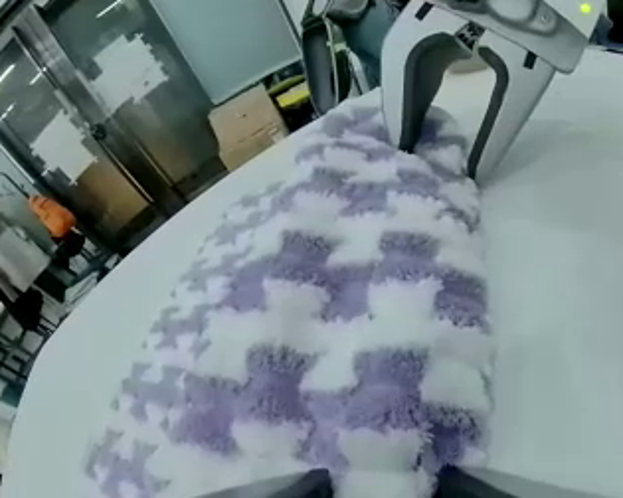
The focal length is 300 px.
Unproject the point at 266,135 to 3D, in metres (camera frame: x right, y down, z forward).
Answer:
(-0.327, -0.796, 2.162)

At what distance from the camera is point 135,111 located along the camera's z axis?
261.9 centimetres

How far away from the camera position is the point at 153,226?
3206 mm

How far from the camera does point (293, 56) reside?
2.703 meters

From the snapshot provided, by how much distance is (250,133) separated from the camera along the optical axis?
7.354 feet

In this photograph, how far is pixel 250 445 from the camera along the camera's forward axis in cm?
9.6

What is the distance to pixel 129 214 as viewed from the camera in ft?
10.060

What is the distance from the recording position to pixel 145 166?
9.482 feet

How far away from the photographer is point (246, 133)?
226.2cm

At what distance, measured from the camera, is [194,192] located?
3165 mm
